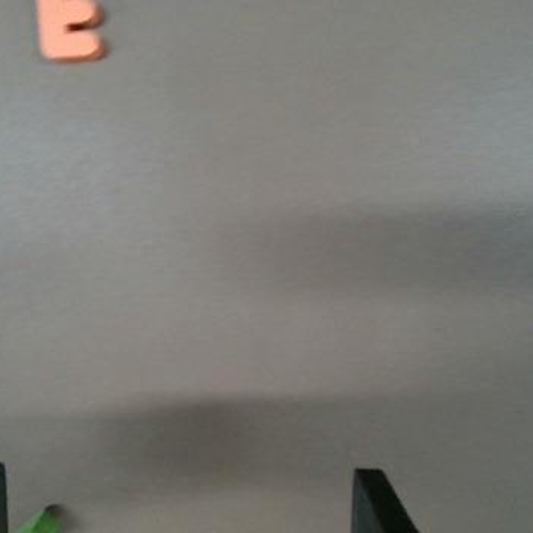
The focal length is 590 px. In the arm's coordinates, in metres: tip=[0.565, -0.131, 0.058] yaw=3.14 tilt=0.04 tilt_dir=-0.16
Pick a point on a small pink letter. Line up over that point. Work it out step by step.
Small pink letter: at (66, 12)
Where the gripper would land: (198, 419)
Offset right in the image ≈ -0.044 m
Offset up in the image ≈ 0.153 m
Image right, in the arm's axes = (cos(yaw), sin(yaw)) = (cos(3.14), sin(3.14)) = (-1.000, 0.002)
Image up, in the arm's axes = (-sin(yaw), cos(yaw)) = (-0.002, -1.000)
Move = offset right × image right + offset up × image up = -0.044 × (-1.000, 0.002) + 0.153 × (-0.002, -1.000) = (0.044, -0.153) m
Goal = tip + move = (0.565, -0.131) + (0.044, -0.153) = (0.609, -0.284) m
Distance to move = √(0.044² + (-0.153)²) = 0.159 m
Lined up to begin with (within 0.02 m)? 0.159 ≥ 0.02, so no
